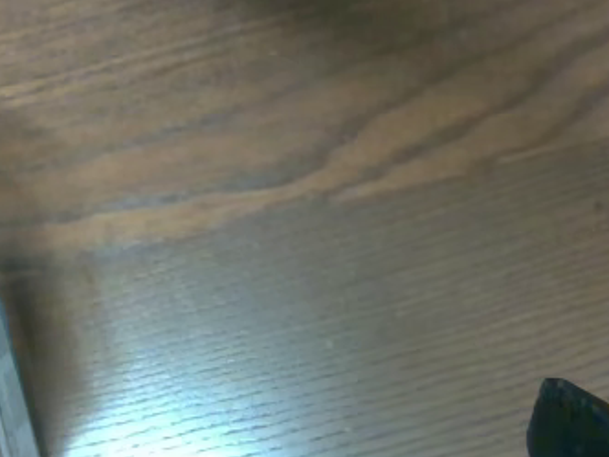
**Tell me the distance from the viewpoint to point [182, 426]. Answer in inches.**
About 10.7 in.

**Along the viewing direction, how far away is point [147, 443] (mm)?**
Point [147, 443] sits about 271 mm away.

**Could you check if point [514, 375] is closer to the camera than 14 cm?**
no

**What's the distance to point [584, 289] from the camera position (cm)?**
Approximately 28.2 cm.

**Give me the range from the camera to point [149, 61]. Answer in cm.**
It's about 26.4 cm away.

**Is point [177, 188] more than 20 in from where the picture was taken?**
no

